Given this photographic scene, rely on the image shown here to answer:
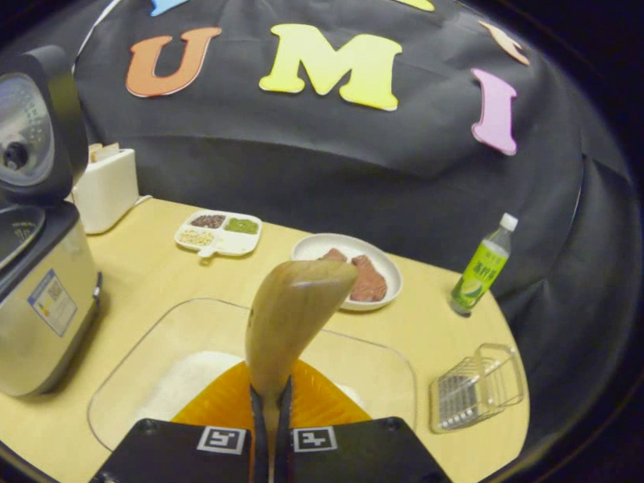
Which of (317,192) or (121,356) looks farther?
(317,192)

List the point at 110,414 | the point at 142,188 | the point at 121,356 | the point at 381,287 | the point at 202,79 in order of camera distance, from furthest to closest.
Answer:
the point at 142,188, the point at 202,79, the point at 381,287, the point at 121,356, the point at 110,414

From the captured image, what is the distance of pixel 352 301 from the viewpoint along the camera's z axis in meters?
0.359

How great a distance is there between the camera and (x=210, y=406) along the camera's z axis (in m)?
0.073

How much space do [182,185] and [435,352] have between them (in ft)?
2.525

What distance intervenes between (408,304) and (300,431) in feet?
1.297

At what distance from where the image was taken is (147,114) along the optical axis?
19.20 inches

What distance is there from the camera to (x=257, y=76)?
51.3cm

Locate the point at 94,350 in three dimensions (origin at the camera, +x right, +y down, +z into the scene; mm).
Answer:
(-259, 145, 173)

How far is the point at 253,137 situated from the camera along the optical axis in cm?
59.8

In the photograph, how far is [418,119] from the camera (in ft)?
1.859

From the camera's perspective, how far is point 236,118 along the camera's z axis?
56.8 centimetres

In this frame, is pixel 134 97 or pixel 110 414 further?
pixel 134 97

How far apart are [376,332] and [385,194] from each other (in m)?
0.448

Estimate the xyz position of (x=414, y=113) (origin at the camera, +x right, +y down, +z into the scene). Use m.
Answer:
(0.273, -0.388, 0.560)

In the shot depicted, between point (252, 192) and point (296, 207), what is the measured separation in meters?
0.131

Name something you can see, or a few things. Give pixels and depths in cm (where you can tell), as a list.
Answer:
- plate [314, 250]: 48.7 cm
- green bottle [483, 267]
- white box [105, 186]: 33.0 cm
- clear glass dish [142, 357]
- white rice [180, 385]: 18.3 cm
- wooden spoon [291, 310]: 8.1 cm

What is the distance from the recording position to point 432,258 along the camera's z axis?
73.8 centimetres
